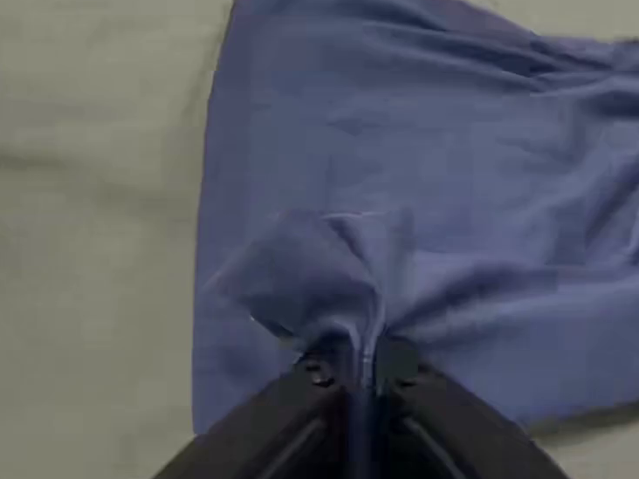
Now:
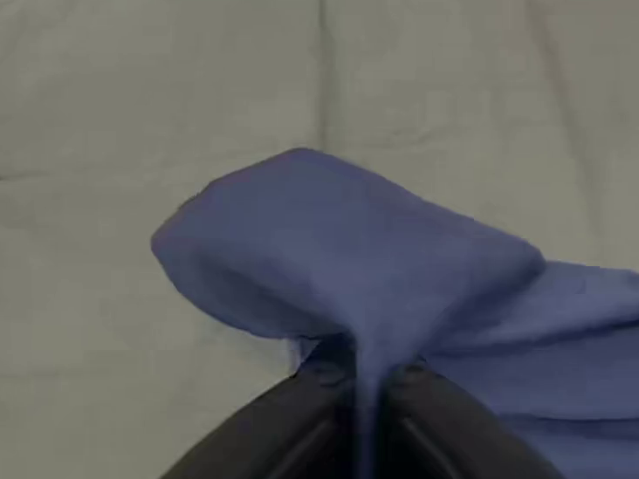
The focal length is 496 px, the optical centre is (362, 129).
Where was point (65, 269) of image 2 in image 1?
[202, 4]
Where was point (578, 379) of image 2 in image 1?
[474, 43]
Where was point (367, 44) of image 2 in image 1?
out of view
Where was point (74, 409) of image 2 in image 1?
[199, 52]
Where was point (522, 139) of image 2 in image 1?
out of view
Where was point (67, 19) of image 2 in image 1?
out of view
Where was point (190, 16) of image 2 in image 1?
out of view
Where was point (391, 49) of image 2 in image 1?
out of view
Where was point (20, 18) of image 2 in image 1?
out of view
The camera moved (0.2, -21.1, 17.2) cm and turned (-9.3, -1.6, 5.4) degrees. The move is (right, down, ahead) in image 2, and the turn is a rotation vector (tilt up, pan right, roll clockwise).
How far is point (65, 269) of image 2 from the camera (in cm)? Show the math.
Same point in image 1: (202, 4)
Lens distortion: too large to triangulate
Estimated depth ≈ 19.1 cm
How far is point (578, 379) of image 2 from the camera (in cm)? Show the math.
Same point in image 1: (474, 43)
Lens distortion: too large to triangulate
Estimated depth ≈ 15.2 cm
